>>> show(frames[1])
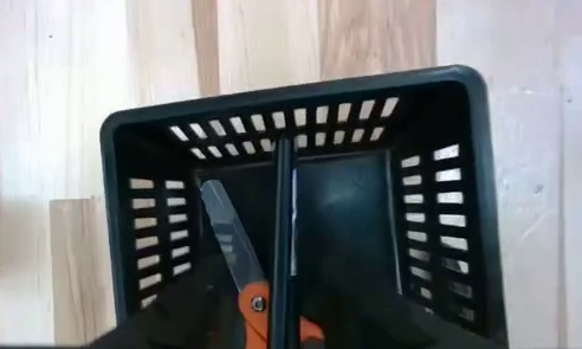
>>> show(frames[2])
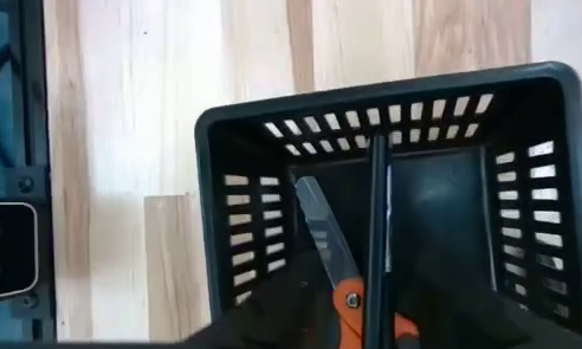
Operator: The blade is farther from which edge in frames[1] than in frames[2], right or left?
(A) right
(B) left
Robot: (A)
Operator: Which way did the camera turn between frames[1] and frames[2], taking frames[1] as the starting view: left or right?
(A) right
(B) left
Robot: (B)
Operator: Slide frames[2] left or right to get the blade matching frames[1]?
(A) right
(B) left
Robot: (B)
